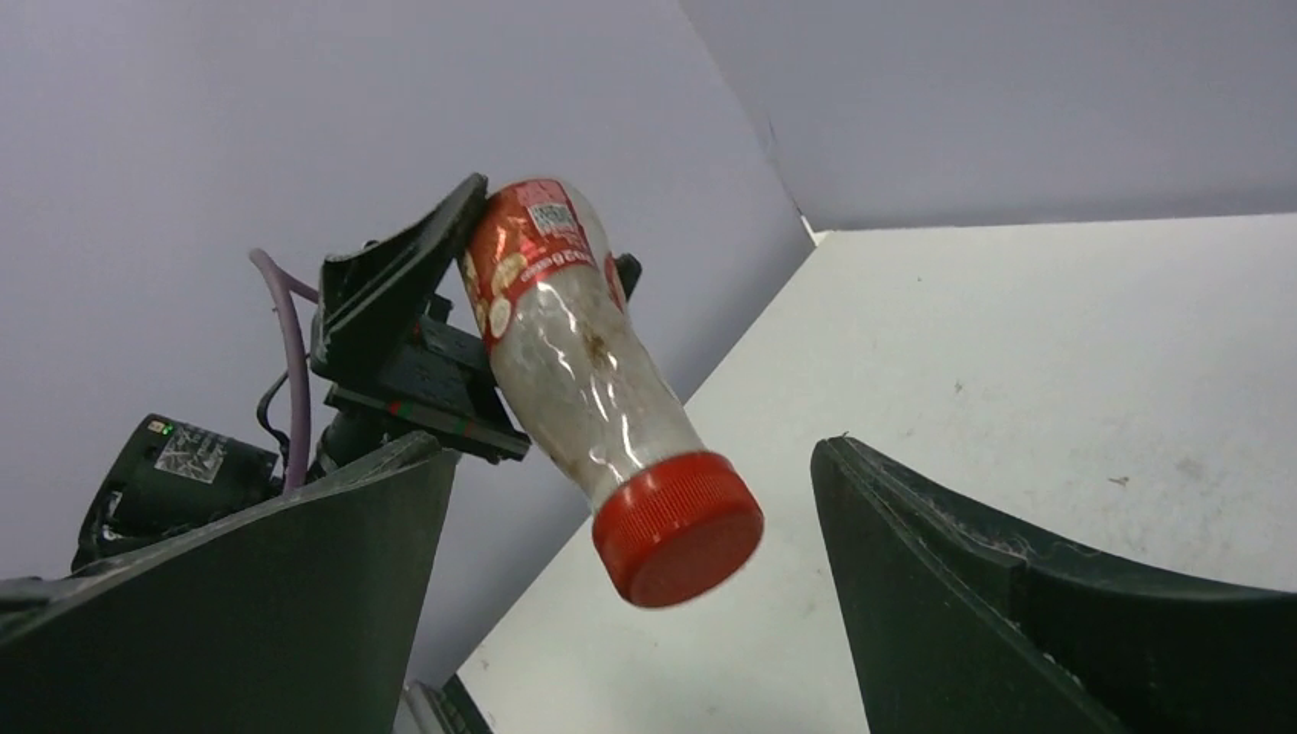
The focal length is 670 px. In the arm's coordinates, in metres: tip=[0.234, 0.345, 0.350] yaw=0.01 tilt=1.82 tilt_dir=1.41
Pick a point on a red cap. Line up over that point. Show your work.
Red cap: at (678, 520)
Spot straight below the gripper: (663, 486)
Gap right in the picture ≈ 0.001 m
Gap up in the picture ≈ -0.008 m
Picture right, in the arm's axes = (cos(yaw), sin(yaw)) = (cos(0.01), sin(0.01)) = (1.000, 0.010)
Picture up, in the arm's axes = (-sin(yaw), cos(yaw)) = (-0.010, 1.000)
Move = gap right * picture right + gap up * picture up = 0.001 * (1.000, 0.010) + (-0.008) * (-0.010, 1.000) = (0.001, -0.008) m
Goal = tip + move = (0.234, 0.345) + (0.001, -0.008) = (0.235, 0.337) m
Distance to move = sqrt(0.001^2 + (-0.008)^2) = 0.008 m
Already lined up (within 0.02 m)? 0.008 < 0.02, so yes
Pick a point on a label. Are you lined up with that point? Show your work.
Label: at (533, 243)
Spot straight below the gripper: (663, 486)
Gap right in the picture ≈ -0.015 m
Gap up in the picture ≈ 0.076 m
Picture right, in the arm's axes = (cos(yaw), sin(yaw)) = (cos(0.01), sin(0.01)) = (1.000, 0.010)
Picture up, in the arm's axes = (-sin(yaw), cos(yaw)) = (-0.010, 1.000)
Move = gap right * picture right + gap up * picture up = -0.015 * (1.000, 0.010) + 0.076 * (-0.010, 1.000) = (-0.016, 0.076) m
Goal = tip + move = (0.234, 0.345) + (-0.016, 0.076) = (0.218, 0.421) m
Distance to move = sqrt((-0.016)^2 + 0.076^2) = 0.078 m
Lined up (within 0.02 m)? 0.078 >= 0.02, so no
